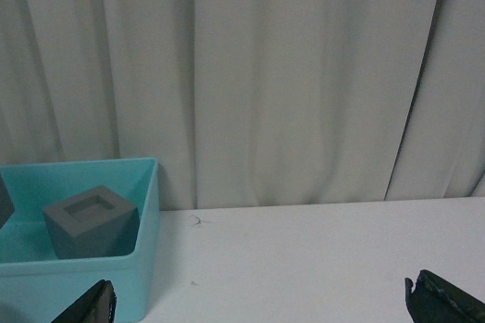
- remaining gripper advance to the square-recess cube at 93,223?
- Close to 11.6 inches.
- how far is the box at 26,284 in front of gripper along the direction its pointing
- I'd say 7.9 inches.
- For alignment with the box at 26,284, how should the TCP move sideways and vertically in the tool frame?
- It needs 7.9 inches to the left and 7.4 inches down.
- What lateral offset separates the square-recess cube at 93,223 from the gripper's fingertips?
- 6.2 inches to the left or so.
